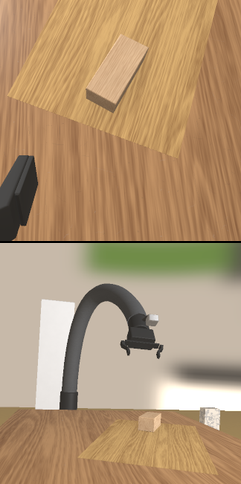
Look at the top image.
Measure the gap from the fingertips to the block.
The fingertips are 20.6 centimetres from the block.
